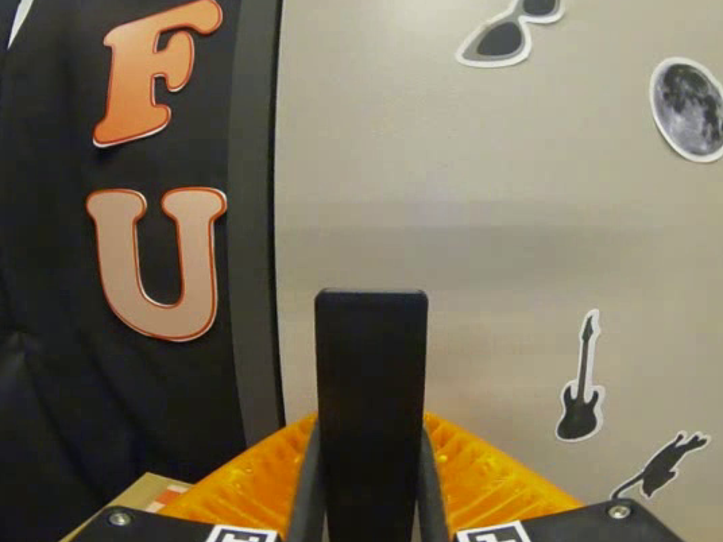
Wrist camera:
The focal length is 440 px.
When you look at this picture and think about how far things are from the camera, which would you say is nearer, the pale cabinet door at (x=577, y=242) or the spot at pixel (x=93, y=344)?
pale cabinet door at (x=577, y=242)
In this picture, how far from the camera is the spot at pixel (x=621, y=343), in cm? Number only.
15.5
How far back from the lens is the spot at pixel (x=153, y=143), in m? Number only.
0.742
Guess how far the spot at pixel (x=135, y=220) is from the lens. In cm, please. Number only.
76.7
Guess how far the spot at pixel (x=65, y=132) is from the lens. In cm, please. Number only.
76.0
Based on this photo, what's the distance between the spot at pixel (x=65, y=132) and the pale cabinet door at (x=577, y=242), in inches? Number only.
39.5
